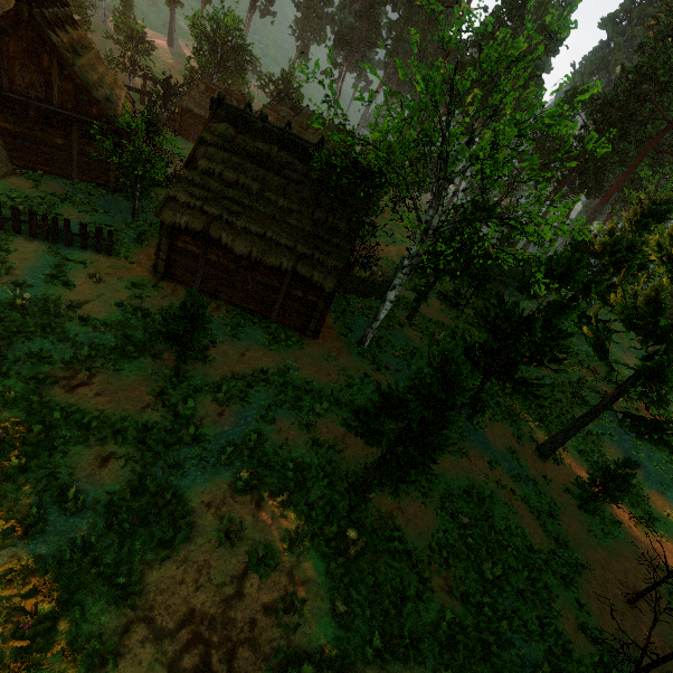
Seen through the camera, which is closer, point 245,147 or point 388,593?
point 388,593

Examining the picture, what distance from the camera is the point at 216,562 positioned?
8.59 meters

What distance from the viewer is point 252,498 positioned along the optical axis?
1040 cm

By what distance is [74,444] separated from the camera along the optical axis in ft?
31.2

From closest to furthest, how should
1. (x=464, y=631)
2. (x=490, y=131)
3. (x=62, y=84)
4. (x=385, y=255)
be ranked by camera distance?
(x=464, y=631)
(x=490, y=131)
(x=62, y=84)
(x=385, y=255)

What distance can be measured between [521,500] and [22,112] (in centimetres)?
3180

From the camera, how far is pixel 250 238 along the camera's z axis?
16.1 metres

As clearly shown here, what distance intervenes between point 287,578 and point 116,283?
547 inches

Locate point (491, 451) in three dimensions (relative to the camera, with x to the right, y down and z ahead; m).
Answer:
(7.45, 5.50, 17.02)

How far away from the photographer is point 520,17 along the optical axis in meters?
50.0

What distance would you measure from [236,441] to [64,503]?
460 centimetres

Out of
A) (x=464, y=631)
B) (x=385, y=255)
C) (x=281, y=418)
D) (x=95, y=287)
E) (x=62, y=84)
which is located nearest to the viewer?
(x=464, y=631)

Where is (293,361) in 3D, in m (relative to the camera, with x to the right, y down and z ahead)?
(-1.94, 1.14, 16.26)

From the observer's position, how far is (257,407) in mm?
13315

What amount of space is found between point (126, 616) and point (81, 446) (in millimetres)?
4489

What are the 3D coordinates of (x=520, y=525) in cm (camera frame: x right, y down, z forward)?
(715, 735, 1371)

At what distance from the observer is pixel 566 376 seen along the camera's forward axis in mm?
29320

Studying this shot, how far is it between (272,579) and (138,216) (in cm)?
2153

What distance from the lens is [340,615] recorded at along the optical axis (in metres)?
8.68

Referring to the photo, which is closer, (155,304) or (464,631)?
(464,631)

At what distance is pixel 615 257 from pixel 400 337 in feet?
55.5

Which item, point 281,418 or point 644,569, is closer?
point 281,418

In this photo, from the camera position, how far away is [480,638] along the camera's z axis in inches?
374
